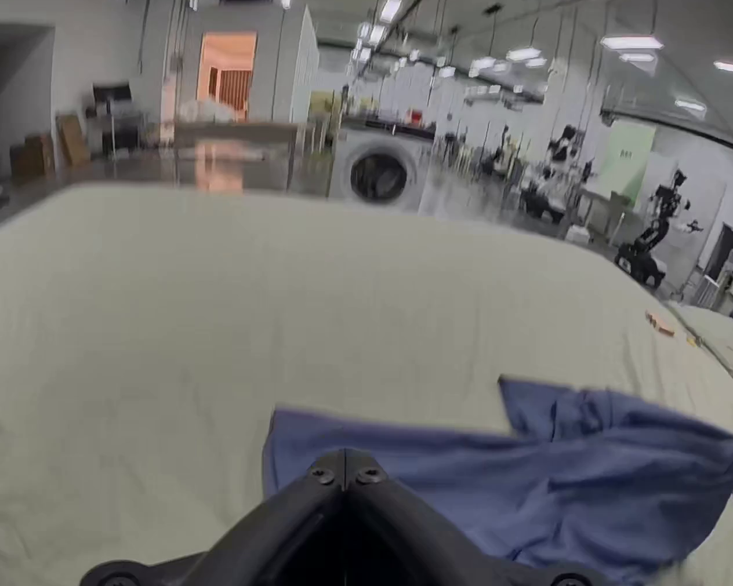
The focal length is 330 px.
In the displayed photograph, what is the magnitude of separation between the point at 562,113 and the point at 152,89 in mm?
7896

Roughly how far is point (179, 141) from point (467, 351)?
201.3 cm

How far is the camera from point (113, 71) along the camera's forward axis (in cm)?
369.2

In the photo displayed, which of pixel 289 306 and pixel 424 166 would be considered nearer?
pixel 289 306

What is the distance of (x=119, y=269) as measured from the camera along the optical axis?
422 mm

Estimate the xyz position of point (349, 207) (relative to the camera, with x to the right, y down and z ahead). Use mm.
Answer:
(-45, -243, 908)

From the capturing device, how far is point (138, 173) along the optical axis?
10.440 ft

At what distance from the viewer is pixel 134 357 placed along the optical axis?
11.36 inches

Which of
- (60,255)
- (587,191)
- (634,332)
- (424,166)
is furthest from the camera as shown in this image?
(587,191)

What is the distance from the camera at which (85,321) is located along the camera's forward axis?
309 millimetres

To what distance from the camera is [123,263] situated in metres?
0.44

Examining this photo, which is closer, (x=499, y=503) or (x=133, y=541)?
(x=133, y=541)

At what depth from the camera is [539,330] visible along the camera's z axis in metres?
0.51

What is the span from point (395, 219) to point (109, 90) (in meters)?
5.75

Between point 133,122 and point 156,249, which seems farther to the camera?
point 133,122

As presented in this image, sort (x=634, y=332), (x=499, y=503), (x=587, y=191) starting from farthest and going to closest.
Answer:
(x=587, y=191), (x=634, y=332), (x=499, y=503)

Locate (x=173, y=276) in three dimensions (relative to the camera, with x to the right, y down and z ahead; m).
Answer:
(-0.288, -0.027, 0.437)

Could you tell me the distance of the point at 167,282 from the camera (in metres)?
0.42

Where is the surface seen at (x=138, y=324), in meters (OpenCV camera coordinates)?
(-0.275, 0.035, 0.333)

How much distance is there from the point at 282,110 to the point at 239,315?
6.54 m

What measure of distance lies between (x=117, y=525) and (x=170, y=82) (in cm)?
700.5

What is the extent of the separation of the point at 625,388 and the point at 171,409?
24.26 inches

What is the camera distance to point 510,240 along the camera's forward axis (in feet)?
3.08
